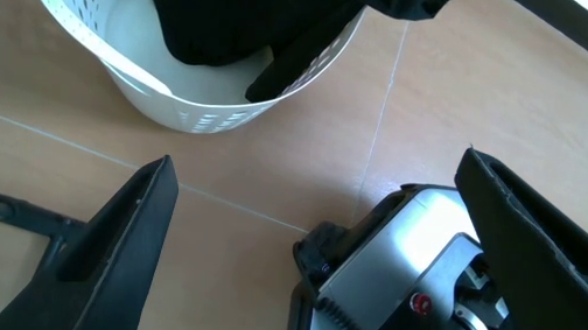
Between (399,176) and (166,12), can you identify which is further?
(399,176)

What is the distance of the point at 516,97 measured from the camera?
3.644 ft

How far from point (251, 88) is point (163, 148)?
20.4 cm

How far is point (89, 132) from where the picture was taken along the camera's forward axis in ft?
2.23

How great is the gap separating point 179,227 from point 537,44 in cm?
117.3

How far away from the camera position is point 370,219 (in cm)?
62.9

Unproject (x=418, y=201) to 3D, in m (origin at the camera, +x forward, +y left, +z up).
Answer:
(0.619, -0.202, -0.059)

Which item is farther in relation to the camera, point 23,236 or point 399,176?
point 399,176

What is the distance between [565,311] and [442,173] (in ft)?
3.00

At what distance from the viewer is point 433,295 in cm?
60.3

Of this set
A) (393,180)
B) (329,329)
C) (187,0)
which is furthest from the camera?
(393,180)

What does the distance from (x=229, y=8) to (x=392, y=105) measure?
18.22 inches

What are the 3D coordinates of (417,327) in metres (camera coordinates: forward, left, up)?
(0.583, -0.192, -0.253)

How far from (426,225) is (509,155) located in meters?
0.59

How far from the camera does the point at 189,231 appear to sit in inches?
27.97

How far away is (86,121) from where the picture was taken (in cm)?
68.0

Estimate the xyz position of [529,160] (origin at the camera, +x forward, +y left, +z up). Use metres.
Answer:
(1.088, -0.670, 0.013)

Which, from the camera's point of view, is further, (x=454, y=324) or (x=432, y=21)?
(x=432, y=21)

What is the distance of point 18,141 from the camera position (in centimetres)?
63.6

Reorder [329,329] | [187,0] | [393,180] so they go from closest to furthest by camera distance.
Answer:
[329,329] < [187,0] < [393,180]

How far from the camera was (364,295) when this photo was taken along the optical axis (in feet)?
1.83

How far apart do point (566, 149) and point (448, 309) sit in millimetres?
837

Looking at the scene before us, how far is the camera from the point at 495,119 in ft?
3.49
